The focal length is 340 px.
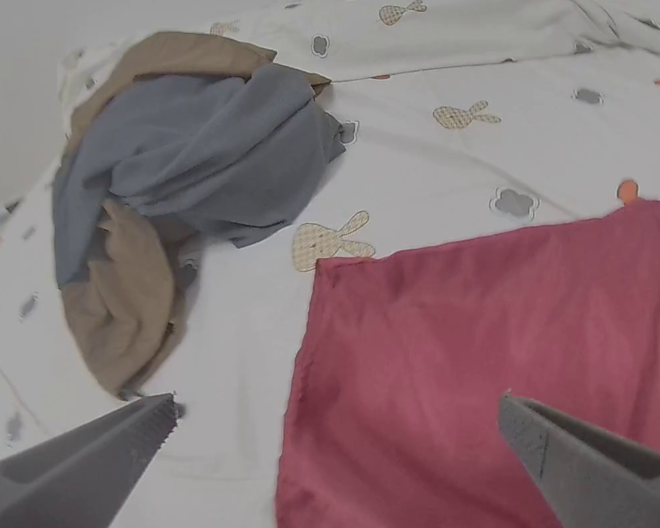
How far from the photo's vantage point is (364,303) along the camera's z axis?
0.262 metres

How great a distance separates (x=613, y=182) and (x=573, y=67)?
26.1 cm

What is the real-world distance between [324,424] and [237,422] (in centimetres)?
7.1

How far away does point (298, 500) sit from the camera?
0.190 meters

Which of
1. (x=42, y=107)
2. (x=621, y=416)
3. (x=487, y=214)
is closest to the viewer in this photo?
(x=621, y=416)

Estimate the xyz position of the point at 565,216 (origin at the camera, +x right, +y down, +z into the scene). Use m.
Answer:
(0.209, -0.038, 0.268)

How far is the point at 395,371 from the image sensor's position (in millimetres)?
229

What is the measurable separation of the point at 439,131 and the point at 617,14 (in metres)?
0.408

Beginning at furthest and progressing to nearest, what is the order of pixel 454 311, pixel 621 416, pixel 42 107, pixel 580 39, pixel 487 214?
pixel 42 107
pixel 580 39
pixel 487 214
pixel 454 311
pixel 621 416

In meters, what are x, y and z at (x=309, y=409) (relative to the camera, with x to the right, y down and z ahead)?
(-0.014, 0.097, 0.222)

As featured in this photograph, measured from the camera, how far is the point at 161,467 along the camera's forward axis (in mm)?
228

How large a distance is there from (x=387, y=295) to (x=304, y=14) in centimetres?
62.6

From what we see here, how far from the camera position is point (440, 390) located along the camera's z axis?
0.211 metres

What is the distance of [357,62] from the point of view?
528 millimetres

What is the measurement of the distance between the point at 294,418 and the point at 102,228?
25.0cm

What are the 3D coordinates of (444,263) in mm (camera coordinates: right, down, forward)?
(89, 0, 263)

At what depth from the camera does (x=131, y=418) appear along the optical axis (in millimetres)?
78

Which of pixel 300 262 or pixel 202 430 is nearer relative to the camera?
pixel 202 430

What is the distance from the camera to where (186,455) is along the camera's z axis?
0.230 m

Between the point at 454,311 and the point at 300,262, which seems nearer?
the point at 454,311

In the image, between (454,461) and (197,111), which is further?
(197,111)

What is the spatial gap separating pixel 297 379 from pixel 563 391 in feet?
0.574

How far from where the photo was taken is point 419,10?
46.6cm
